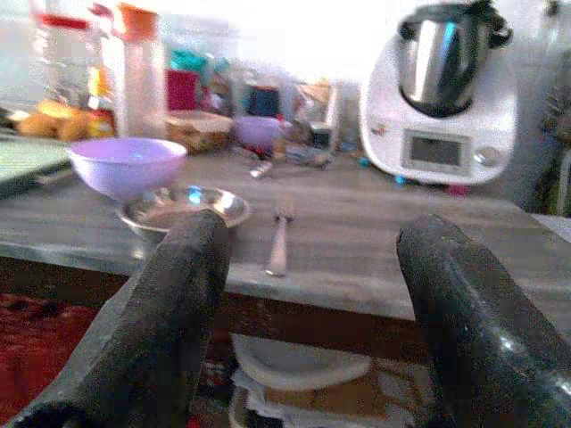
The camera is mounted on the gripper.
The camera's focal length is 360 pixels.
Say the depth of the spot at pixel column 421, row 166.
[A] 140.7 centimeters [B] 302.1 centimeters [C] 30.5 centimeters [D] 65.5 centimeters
[D]
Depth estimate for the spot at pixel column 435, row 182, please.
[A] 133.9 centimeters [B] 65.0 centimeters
[B]
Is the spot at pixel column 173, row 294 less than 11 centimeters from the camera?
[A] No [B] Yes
[B]
